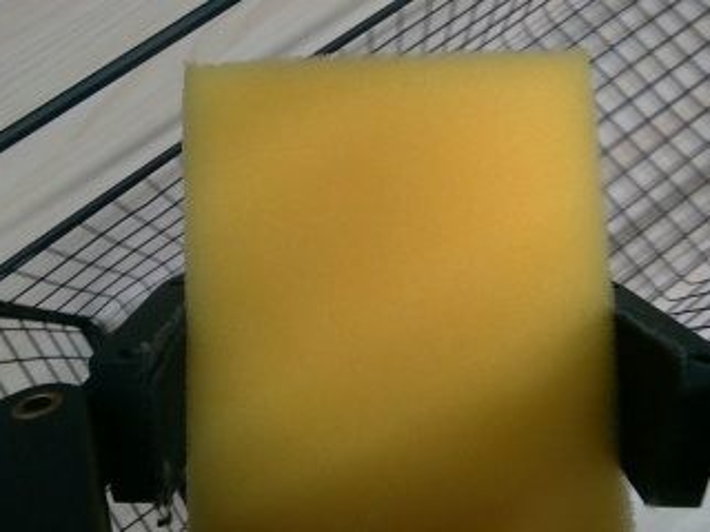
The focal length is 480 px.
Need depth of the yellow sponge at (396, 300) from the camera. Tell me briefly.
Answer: The yellow sponge at (396, 300) is at a depth of 8 centimeters.
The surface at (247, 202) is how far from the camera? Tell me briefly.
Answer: The z-distance from the camera to the surface at (247, 202) is 8 centimeters.
